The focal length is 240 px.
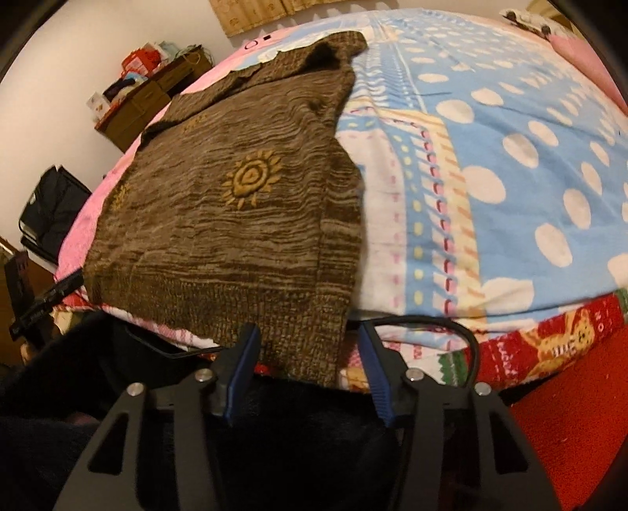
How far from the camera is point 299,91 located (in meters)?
0.178

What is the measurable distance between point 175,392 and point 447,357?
0.387ft

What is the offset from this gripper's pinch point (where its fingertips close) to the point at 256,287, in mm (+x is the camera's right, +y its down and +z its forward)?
(-31, -25, 11)

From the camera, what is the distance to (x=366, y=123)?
15.0 centimetres

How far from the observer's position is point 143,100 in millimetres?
1036

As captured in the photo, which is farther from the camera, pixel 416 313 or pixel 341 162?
pixel 341 162

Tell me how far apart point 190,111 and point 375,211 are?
1.109 feet

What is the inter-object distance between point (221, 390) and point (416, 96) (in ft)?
0.789

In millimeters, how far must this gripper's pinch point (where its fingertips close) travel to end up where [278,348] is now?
19

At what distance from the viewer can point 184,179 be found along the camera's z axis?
0.202 m

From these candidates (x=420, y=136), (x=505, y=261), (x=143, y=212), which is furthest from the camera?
(x=143, y=212)

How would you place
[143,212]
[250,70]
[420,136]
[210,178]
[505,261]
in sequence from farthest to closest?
[250,70], [143,212], [210,178], [420,136], [505,261]

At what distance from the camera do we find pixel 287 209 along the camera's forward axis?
0.146 metres

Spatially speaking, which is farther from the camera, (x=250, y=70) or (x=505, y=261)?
(x=250, y=70)

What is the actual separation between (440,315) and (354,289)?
0.048 metres

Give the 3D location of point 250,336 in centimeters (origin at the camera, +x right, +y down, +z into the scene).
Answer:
(-2.3, 2.8, 9.6)

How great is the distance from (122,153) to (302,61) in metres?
1.995

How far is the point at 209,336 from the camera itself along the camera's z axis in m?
0.160

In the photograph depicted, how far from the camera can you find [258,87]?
0.215 m

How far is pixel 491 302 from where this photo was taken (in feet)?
0.323

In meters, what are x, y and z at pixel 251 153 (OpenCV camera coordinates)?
(-0.044, -0.092, 0.173)

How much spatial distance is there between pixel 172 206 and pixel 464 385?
25.8 centimetres

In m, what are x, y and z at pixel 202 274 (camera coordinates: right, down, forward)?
(-0.073, 0.004, 0.159)

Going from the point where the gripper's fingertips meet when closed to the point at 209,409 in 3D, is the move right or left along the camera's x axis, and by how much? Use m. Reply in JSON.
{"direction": "left", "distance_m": 0.030}

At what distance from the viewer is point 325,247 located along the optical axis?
130 mm

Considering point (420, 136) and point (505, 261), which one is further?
point (420, 136)

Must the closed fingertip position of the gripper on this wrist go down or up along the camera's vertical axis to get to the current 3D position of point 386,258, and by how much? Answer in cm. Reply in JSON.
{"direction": "up", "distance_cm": 4.2}
